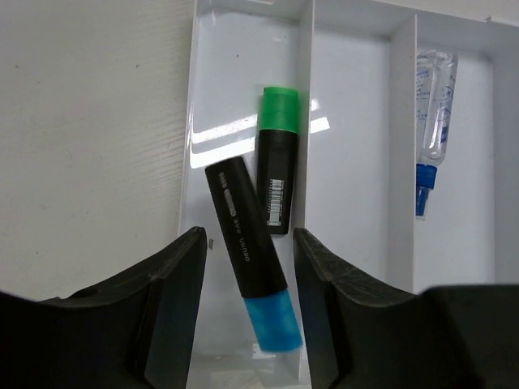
The blue cap at pixel (271, 312) is the target; the vertical direction the green cap at pixel (280, 105) needs to travel in the image is down.
Best lateral move for the gripper to clear the green-capped marker at pixel (278, 125): left.
To line up with the blue cap at pixel (271, 312), the gripper should sidestep right.
